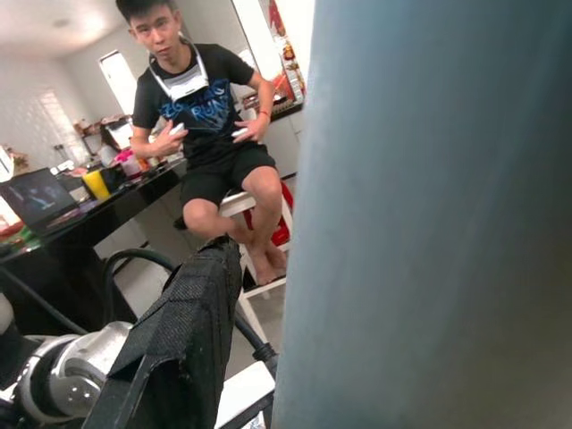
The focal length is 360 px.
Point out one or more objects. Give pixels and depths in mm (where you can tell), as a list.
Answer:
- person (206, 134)
- leg (430, 222): 52 mm

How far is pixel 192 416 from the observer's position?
2.62 inches

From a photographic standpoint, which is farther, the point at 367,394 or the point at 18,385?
the point at 18,385

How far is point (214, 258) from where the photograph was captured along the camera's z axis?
0.297ft

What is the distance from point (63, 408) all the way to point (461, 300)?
34.5cm

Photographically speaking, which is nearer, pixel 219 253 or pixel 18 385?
pixel 219 253

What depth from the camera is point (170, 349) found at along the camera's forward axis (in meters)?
0.06

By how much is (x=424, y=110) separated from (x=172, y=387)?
6.1 cm

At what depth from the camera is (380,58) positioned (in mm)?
53

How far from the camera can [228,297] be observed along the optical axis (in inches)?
3.56

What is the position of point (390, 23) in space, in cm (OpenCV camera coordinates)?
(1.5, -2.7, 5.2)

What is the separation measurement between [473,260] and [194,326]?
0.163ft

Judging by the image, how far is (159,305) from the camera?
0.07 meters

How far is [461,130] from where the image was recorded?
0.160 ft

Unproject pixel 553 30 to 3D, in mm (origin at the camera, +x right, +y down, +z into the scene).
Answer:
(36, -24, 49)

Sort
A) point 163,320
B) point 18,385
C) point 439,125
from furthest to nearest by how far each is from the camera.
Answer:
point 18,385
point 163,320
point 439,125

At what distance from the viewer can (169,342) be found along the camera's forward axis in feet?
0.21
